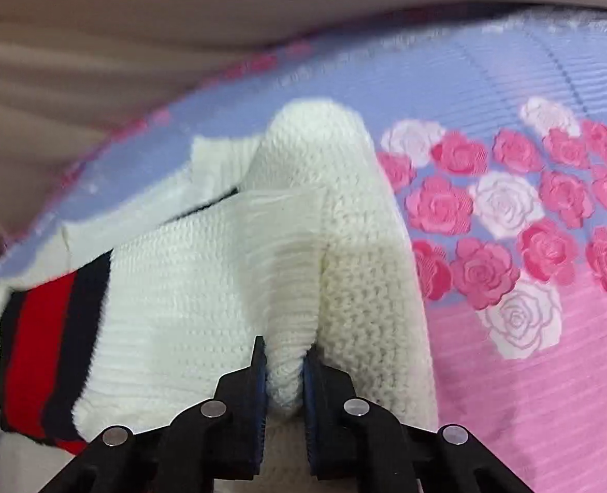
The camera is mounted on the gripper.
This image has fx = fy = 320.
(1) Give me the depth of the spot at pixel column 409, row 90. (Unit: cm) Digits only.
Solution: 21.2
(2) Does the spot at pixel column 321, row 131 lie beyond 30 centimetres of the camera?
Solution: No.
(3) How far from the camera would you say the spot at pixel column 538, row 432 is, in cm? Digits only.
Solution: 8.7
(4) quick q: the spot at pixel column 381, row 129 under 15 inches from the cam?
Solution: Yes.
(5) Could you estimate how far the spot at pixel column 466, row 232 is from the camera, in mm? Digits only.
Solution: 145
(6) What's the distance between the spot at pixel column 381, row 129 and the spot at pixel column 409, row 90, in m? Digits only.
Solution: 0.049
